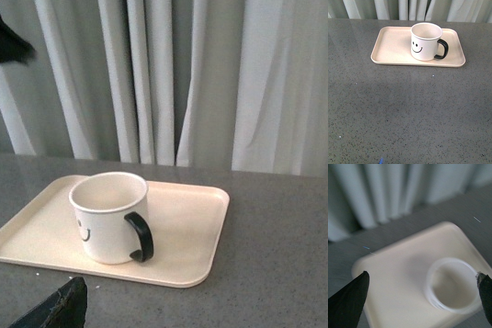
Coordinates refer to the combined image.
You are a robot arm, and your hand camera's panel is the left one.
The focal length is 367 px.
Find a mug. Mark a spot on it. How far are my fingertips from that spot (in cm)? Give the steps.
Where the fingertips would meet: pixel (237, 289), depth ≈ 10.0 cm
Mug: pixel (108, 217), depth ≈ 42.1 cm
Ahead = object depth - fingertip depth = 42.1 - 10.0 = 32.1 cm
Right of the fingertips ≈ -12.3 cm
Down from the fingertips ≈ -1.1 cm
Distance = sqrt(ahead^2 + right^2 + down^2) = sqrt(32.1^2 + (-12.3)^2 + (-1.1)^2) = 34.4 cm
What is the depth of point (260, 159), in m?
0.67
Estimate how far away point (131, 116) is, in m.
0.67
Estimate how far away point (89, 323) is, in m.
0.39
